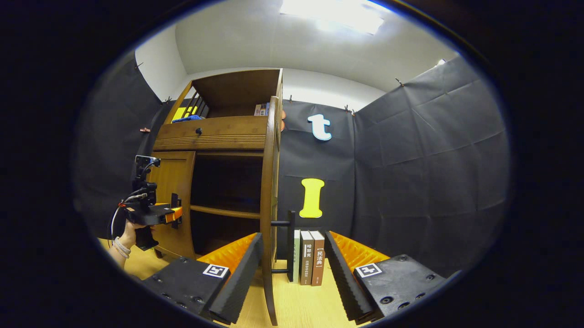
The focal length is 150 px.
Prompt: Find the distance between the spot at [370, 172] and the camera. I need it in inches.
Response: Roughly 37.1 in.

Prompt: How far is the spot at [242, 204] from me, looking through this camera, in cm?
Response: Roughly 75.6 cm.

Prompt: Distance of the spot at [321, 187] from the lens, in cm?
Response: Roughly 106.0 cm.

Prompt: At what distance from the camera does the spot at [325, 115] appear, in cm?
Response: Roughly 125.0 cm.

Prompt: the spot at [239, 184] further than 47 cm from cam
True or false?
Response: True.

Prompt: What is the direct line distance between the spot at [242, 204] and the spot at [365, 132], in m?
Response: Roughly 1.086 m.

